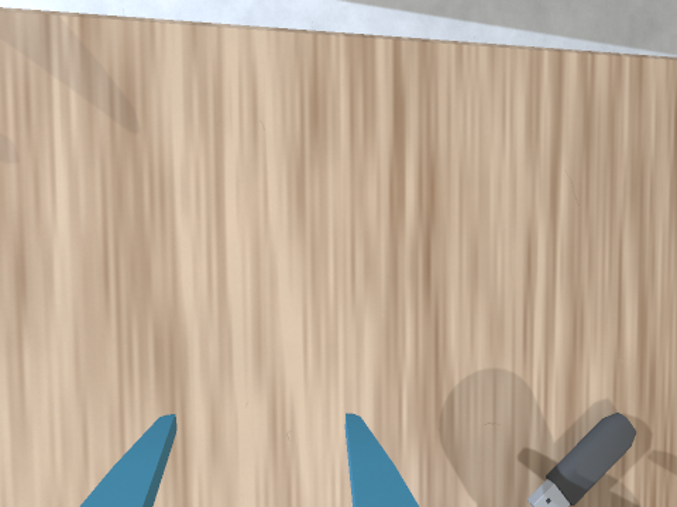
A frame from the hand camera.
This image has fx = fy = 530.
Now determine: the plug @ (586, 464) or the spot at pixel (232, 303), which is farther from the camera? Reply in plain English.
Farther: the plug @ (586, 464)
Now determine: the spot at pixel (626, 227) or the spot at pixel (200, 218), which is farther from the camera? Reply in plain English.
Farther: the spot at pixel (626, 227)
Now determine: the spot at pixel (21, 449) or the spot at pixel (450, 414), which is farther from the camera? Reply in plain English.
Farther: the spot at pixel (450, 414)
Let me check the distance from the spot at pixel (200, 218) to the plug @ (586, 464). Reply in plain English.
About 6.9in, straight-line.
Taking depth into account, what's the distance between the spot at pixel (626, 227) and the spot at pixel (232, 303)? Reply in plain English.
It comes to 6.4in.
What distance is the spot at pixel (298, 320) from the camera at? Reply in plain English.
7.4in.
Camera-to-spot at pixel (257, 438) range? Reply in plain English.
Depth: 7.3in.
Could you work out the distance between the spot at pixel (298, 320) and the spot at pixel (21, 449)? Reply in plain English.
Roughly 3.9in.
